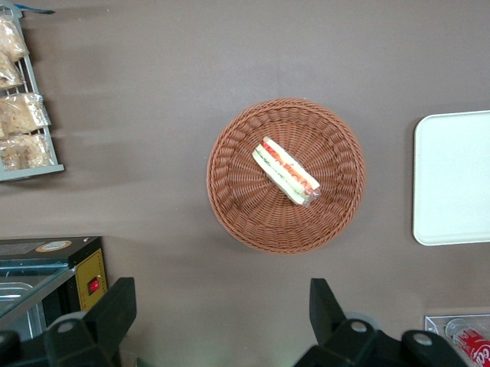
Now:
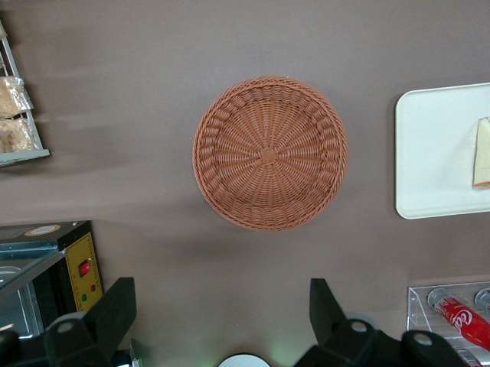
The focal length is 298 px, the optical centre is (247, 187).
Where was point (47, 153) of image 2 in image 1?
[62, 168]
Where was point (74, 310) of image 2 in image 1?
hidden
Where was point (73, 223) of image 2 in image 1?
[84, 239]
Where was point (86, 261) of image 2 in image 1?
[95, 278]
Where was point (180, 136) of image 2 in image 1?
[194, 155]
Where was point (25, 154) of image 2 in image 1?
[41, 170]
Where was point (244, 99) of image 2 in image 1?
[261, 119]
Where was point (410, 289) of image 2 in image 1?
[427, 318]
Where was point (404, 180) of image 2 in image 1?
[422, 206]
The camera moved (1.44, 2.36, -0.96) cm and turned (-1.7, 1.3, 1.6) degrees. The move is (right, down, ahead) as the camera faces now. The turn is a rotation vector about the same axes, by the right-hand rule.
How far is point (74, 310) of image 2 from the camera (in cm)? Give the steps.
In image 1: hidden, so can't triangulate
Estimated depth ~ 56.2 cm
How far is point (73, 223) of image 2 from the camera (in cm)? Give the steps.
In image 1: (84, 239)
Lens distortion: small
Corrected for the turn = (84, 239) rotated by (1.7, -1.3, -1.6) degrees = (77, 235)
Disparity in y = 235 - 223 = 12 px
Pixels from centre = 235 - 187 = 48 px
Depth = (focal length * move down - pixels from centre * move ahead) / disparity = (298 * 2.36 - 48 * (-0.96)) / 12 = (703.28 - (-46.08)) / 12 = 749.36 / 12 = 62.4 cm
